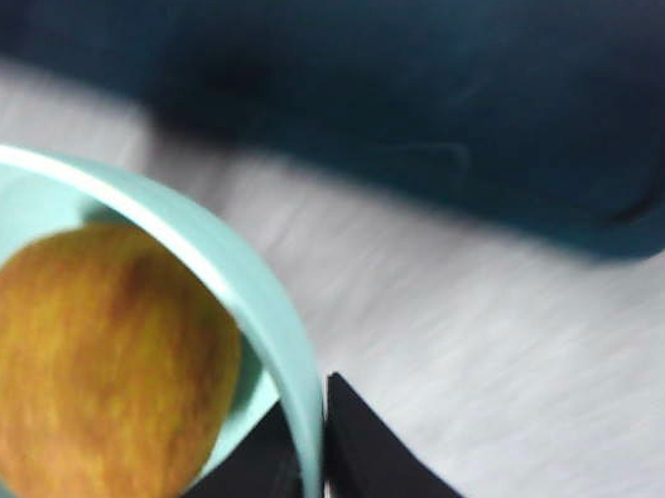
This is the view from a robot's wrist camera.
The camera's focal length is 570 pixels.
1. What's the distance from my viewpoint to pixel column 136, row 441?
10.2 cm.
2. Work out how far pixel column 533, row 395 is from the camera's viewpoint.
19.3 cm.
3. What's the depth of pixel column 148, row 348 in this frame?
10.6 cm.
